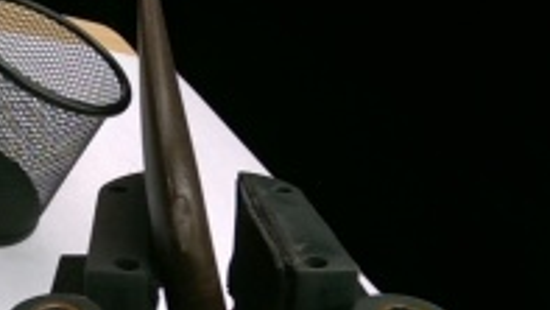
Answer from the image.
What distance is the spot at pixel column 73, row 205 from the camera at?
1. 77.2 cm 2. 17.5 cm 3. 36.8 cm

3

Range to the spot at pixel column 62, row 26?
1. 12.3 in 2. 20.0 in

1

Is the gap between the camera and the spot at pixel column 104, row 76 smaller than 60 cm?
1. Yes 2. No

1

